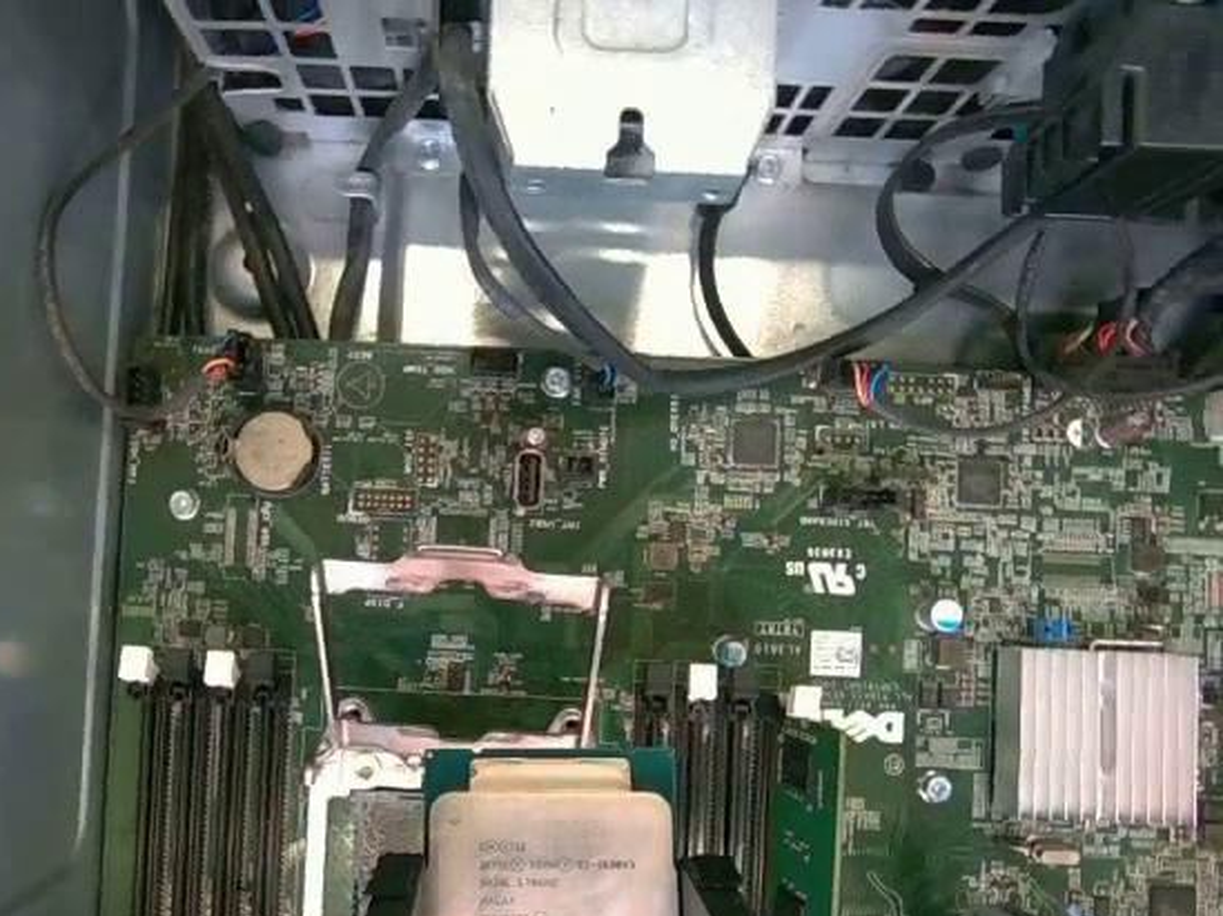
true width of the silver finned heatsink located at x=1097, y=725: 1.9 inches
